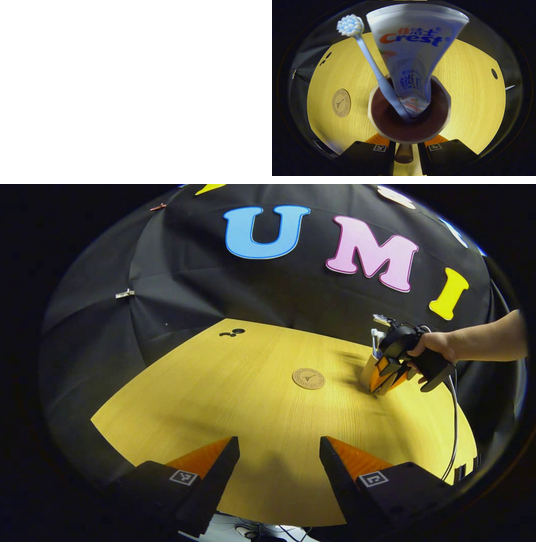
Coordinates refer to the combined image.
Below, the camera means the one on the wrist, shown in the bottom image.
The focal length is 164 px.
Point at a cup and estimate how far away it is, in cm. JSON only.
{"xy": [368, 367], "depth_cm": 41.3}
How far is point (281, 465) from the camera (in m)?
0.226
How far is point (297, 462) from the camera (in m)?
0.233
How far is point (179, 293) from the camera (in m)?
0.579
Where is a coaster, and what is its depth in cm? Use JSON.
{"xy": [308, 378], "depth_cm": 44.4}
